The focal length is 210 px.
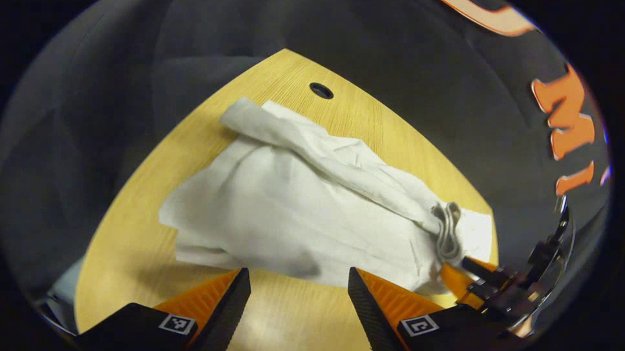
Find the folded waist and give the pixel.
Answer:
[448,234]

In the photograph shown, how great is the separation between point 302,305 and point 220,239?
0.349 ft

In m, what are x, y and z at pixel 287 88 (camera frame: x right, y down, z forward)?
(-0.043, -0.183, 0.351)

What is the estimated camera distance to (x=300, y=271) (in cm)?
16.8

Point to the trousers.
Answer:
(287, 208)

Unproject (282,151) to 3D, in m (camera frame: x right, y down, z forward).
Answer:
(-0.031, -0.029, 0.217)

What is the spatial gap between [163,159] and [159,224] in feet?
0.264

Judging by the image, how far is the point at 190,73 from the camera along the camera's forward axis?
1.206 feet

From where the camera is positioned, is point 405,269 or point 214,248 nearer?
point 214,248

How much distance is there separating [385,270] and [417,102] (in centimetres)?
48.1

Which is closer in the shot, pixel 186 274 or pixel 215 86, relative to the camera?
pixel 186 274

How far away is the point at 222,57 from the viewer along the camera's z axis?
1.269 ft

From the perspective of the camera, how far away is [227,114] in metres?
0.177

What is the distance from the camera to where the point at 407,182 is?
34.2 cm

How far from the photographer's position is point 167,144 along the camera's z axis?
188 mm

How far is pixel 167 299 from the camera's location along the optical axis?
109 millimetres

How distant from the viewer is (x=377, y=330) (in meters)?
0.070

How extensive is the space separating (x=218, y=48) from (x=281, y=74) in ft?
0.600
